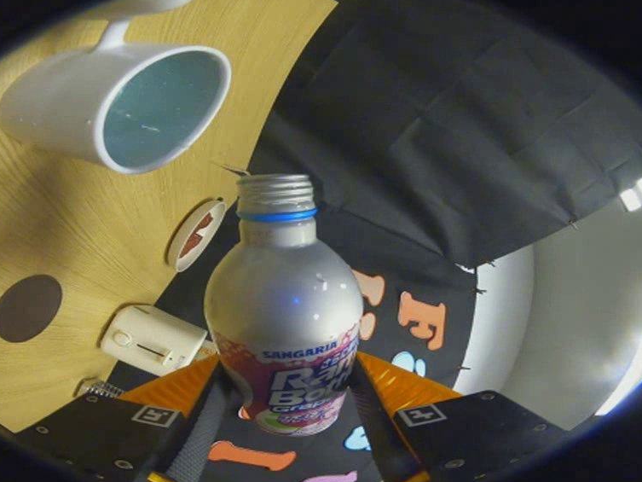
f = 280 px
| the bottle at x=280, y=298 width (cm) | 6 |
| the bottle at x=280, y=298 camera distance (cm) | 9 |
